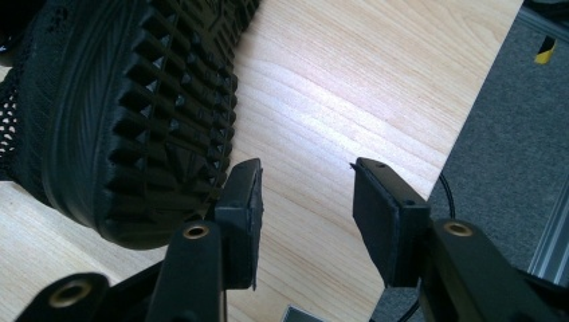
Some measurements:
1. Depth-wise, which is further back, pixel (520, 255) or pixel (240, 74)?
Pixel (520, 255).
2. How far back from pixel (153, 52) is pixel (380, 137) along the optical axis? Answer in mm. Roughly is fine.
83 millimetres.
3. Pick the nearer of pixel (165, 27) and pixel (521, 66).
Pixel (165, 27).
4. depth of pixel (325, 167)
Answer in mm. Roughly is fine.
178 millimetres.
